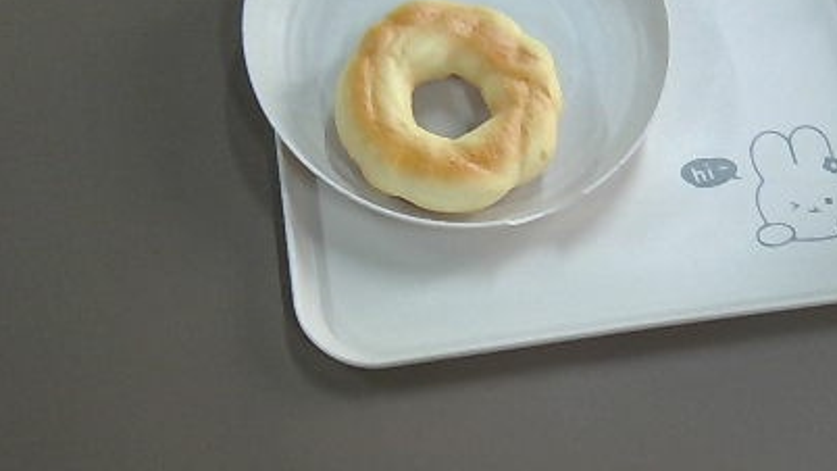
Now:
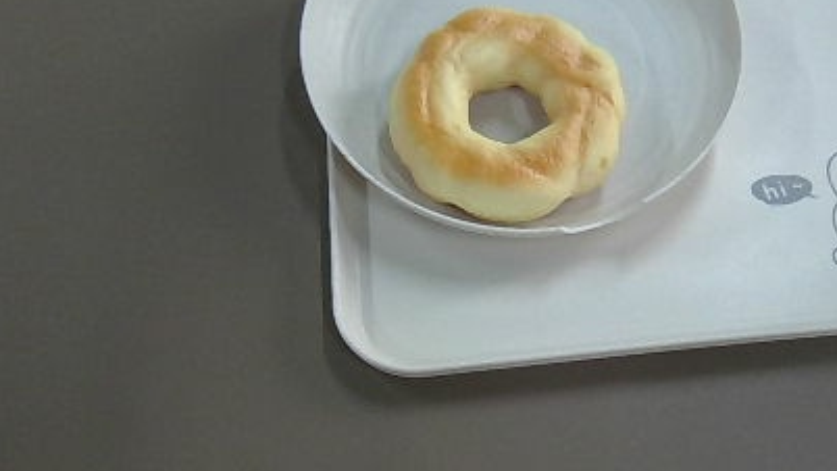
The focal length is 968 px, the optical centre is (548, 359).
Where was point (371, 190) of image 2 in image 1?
[322, 186]
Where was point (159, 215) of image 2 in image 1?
[112, 215]
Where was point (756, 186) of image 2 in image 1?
[686, 169]
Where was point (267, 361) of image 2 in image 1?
[233, 358]
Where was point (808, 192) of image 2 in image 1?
[734, 174]
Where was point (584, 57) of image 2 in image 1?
[520, 49]
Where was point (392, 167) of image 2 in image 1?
[341, 161]
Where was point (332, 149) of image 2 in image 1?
[280, 144]
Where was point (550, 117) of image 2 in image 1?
[491, 110]
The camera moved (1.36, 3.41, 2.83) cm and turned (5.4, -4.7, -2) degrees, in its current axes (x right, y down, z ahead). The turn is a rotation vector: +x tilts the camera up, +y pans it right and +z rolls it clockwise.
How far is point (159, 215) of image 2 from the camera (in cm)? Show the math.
In image 1: (112, 215)
Lens distortion: small
Corrected for the turn = (112, 215) rotated by (-5.4, 4.7, 2) degrees = (212, 297)
Disparity in y = 297 - 215 = 82 px
Pixels from centre = 297 - 359 = -62 px
Depth = (focal length * move down - pixels from centre * move ahead) / disparity = (968 * 3.41 - (-62) * 2.83) / 82 = (3300.88 - (-175.46)) / 82 = 3476.34 / 82 = 42.4 cm
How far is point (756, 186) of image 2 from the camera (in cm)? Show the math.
In image 1: (686, 169)
Lens distortion: small
Corrected for the turn = (686, 169) rotated by (-5.4, 4.7, 2) degrees = (771, 266)
Disparity in y = 266 - 186 = 80 px
Pixels from centre = 266 - 359 = -93 px
Depth = (focal length * move down - pixels from centre * move ahead) / disparity = (968 * 3.41 - (-93) * 2.83) / 80 = (3300.88 - (-263.19)) / 80 = 3564.07 / 80 = 44.6 cm
